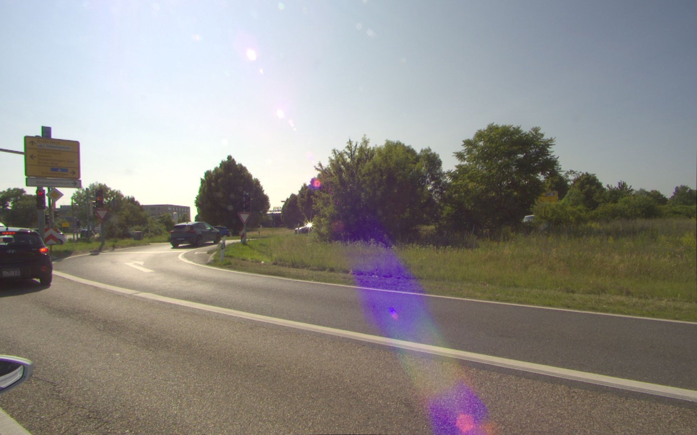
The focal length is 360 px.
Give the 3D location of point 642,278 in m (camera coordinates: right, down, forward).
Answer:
(7.94, 1.43, 9.64)

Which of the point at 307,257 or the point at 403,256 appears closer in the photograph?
the point at 403,256

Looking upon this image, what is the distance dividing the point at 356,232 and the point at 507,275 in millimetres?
14263

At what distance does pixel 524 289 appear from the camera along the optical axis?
8.84 meters

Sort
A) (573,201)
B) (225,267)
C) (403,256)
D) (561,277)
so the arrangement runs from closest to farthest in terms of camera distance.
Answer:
(561,277) < (225,267) < (403,256) < (573,201)

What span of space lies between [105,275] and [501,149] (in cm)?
2821

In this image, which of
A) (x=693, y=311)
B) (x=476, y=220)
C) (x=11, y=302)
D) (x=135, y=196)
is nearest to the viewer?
(x=693, y=311)

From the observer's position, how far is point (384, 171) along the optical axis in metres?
22.7

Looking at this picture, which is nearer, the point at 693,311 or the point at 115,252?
the point at 693,311

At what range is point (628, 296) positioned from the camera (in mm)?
7942

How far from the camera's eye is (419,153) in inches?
1222

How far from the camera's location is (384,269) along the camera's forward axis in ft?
39.2

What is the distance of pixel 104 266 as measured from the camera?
13.3 m

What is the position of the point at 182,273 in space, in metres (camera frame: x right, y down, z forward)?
(-5.44, 1.54, 11.63)

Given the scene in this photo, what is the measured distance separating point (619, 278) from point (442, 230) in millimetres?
19126

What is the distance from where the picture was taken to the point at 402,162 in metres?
22.4

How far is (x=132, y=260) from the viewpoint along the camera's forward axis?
15464mm

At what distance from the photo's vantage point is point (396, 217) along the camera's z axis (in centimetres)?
2599

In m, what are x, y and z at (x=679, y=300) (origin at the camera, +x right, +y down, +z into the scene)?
(6.98, 1.56, 7.54)

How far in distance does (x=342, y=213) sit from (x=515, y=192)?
16428 mm

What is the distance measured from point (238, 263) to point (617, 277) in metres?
12.7

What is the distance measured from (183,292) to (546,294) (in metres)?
8.31

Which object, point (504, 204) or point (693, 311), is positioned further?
point (504, 204)
